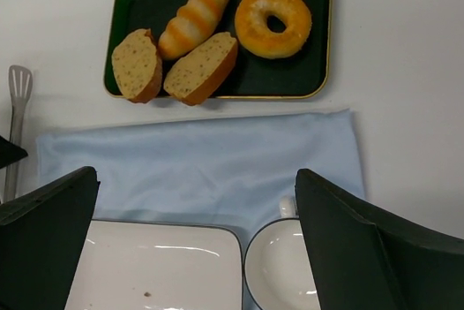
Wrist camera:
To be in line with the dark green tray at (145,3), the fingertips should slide 92 mm to the left.
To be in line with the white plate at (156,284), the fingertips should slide 60 mm to the left.
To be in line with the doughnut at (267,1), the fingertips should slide 76 mm to the right.
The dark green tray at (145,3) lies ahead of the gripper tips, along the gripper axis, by 406 mm.
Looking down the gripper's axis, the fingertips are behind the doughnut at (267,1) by 308 mm.
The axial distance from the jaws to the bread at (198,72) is 245 mm.
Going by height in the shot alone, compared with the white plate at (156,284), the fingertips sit higher.
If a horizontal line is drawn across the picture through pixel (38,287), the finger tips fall above it.
